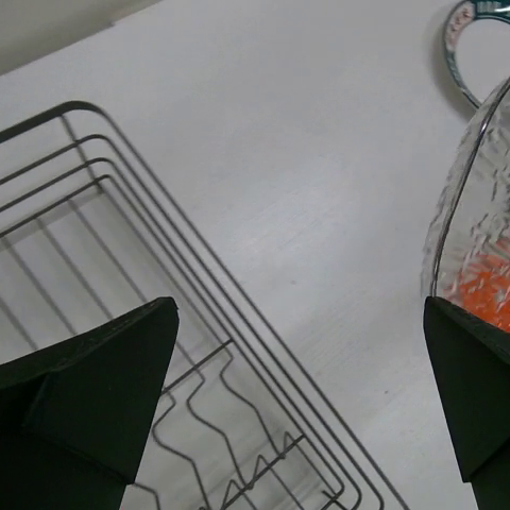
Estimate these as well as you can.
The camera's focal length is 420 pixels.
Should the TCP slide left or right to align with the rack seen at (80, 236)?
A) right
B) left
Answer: B)
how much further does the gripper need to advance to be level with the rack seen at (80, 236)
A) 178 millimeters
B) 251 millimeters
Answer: A)
